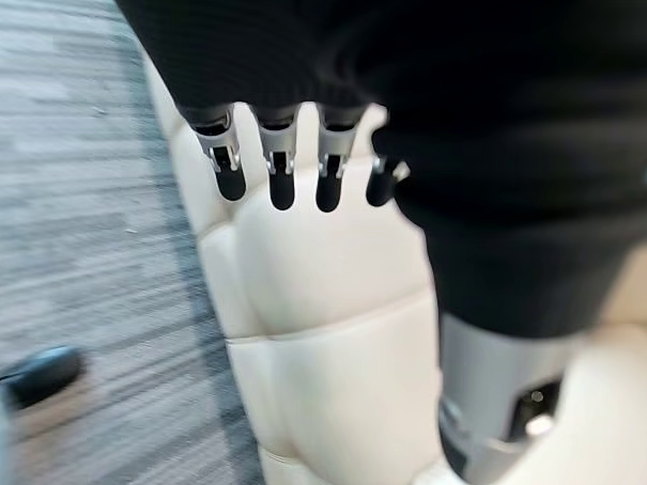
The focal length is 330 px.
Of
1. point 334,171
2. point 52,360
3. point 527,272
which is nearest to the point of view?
point 527,272

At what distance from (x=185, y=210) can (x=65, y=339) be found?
289mm

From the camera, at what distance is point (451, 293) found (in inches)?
2.75

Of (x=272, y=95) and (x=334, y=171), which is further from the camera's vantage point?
(x=334, y=171)

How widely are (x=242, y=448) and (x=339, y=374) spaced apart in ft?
1.059

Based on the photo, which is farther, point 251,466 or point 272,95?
point 251,466

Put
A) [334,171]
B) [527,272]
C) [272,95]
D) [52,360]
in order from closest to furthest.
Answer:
[527,272] → [272,95] → [334,171] → [52,360]

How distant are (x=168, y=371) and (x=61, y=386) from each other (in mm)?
147

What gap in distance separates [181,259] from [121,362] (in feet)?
0.654

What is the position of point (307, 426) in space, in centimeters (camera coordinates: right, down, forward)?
(-2.2, 25.7, 45.6)

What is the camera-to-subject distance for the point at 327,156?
15.9cm

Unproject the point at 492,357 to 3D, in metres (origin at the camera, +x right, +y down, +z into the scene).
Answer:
(0.035, 0.024, 0.068)

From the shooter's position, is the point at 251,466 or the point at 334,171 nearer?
the point at 334,171

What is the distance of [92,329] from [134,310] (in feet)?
0.212

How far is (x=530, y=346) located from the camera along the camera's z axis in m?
0.064

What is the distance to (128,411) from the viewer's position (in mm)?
544

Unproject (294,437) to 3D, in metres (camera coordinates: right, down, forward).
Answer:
(-0.042, 0.287, 0.481)

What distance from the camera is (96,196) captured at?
0.618 m

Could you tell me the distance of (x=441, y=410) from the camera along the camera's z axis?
8.6cm

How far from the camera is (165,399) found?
57.1 centimetres

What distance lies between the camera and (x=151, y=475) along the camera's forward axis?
53.1cm

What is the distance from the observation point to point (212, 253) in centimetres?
63.3

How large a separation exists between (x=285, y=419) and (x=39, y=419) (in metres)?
0.355
